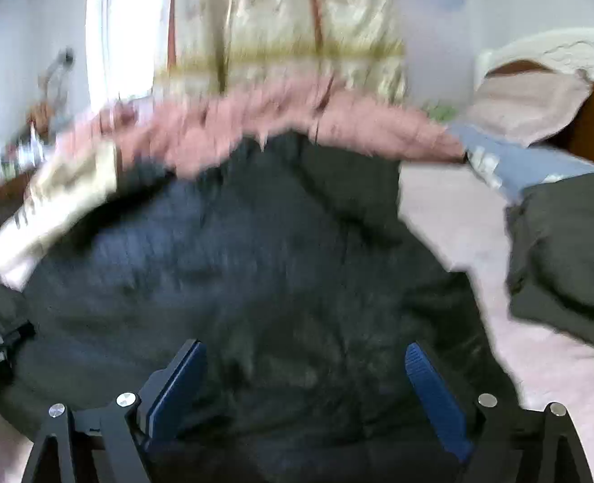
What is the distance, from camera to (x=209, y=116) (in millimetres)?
741

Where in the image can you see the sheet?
(556,389)

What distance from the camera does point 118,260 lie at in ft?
0.932

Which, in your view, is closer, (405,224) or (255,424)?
(255,424)

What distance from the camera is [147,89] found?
1.280 m

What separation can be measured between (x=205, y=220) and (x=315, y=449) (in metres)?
0.318

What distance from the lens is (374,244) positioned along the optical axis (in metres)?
0.273

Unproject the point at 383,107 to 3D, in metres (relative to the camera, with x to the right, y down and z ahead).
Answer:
(0.195, -0.313, 0.563)

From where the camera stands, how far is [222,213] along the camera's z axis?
383 millimetres

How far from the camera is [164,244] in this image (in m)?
0.313

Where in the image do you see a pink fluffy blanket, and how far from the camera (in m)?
(262, 119), 0.712 m

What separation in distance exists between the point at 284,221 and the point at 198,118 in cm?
59.3

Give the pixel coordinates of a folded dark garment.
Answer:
(591,268)

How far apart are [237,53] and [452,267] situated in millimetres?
1244

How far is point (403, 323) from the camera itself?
0.556ft

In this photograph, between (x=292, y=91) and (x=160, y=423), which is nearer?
(x=160, y=423)

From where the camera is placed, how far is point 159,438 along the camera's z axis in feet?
0.189

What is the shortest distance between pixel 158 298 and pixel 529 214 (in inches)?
15.89

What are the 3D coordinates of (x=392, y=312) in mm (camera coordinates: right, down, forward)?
(66, 49, 179)

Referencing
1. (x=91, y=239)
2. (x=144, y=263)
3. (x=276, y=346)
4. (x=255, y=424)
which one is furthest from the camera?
(x=91, y=239)
